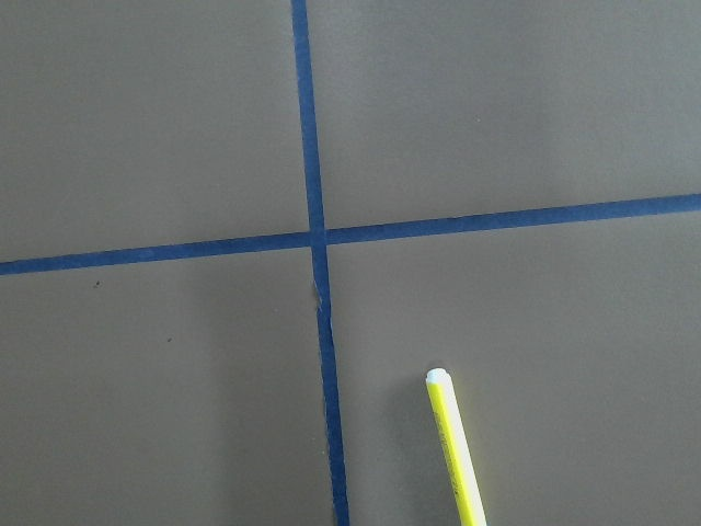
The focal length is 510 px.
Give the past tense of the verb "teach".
The past tense of "teach" is "taught".

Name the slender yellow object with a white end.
A marker or pen

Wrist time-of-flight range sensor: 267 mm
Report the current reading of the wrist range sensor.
267 mm

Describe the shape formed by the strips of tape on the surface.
The strips of tape form a cross.

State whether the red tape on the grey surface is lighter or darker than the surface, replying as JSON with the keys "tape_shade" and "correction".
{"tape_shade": "darker", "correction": "The tape is blue, not red."}

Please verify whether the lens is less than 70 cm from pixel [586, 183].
yes

